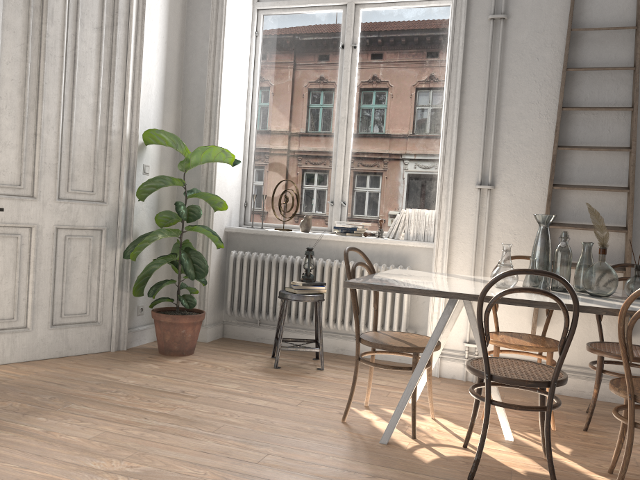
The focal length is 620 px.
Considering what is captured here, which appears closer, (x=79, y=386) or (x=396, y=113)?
(x=79, y=386)

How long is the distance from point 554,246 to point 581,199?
36 centimetres

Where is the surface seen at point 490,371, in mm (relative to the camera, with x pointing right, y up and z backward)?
(723, -557, -2616)

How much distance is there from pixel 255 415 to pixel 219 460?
0.63 metres

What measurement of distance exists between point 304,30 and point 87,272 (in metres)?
2.68

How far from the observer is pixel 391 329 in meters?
4.65

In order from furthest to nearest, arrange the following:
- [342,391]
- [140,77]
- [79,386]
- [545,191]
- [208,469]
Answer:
[140,77], [545,191], [342,391], [79,386], [208,469]

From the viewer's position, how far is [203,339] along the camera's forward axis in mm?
4993

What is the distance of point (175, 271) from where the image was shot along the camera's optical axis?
4.79 metres

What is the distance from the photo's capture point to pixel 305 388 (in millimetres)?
3838

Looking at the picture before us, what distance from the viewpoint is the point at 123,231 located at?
14.7 feet

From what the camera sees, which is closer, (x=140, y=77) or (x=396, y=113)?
(x=140, y=77)

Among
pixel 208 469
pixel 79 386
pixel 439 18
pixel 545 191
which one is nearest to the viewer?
pixel 208 469

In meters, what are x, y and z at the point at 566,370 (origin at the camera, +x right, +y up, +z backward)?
(1.64, -0.87, -4.12)

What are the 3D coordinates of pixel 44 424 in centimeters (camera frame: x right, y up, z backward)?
(-130, -88, -291)

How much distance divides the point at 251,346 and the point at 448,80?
253cm

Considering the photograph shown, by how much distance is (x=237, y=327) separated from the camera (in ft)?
17.1

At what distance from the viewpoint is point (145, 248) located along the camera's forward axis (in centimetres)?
475

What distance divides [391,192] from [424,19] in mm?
1395

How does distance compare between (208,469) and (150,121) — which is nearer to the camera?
(208,469)

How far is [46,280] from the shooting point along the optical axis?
4.07m

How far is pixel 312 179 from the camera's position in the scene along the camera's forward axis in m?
5.24

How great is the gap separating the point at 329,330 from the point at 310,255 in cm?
80
